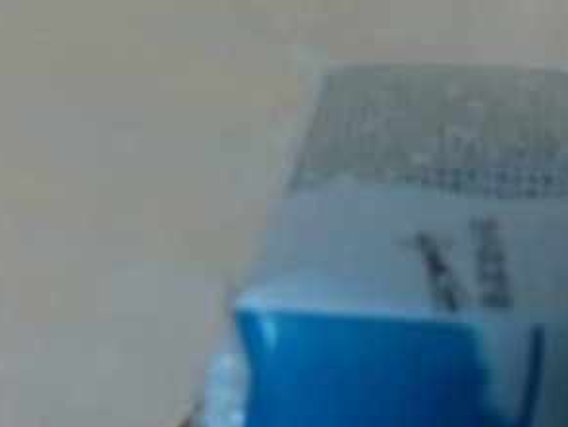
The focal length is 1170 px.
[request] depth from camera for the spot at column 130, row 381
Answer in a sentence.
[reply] The camera depth at the spot at column 130, row 381 is 31 cm.
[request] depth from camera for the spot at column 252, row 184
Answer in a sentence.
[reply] The camera depth at the spot at column 252, row 184 is 30 cm.
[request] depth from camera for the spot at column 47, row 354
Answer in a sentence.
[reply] The camera depth at the spot at column 47, row 354 is 31 cm.
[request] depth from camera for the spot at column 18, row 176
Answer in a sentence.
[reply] The camera depth at the spot at column 18, row 176 is 29 cm.
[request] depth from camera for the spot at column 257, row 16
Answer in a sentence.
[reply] The camera depth at the spot at column 257, row 16 is 29 cm.
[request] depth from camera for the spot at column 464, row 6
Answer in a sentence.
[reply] The camera depth at the spot at column 464, row 6 is 29 cm.
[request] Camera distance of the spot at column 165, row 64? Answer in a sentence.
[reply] The distance between the lens and the spot at column 165, row 64 is 29 cm.
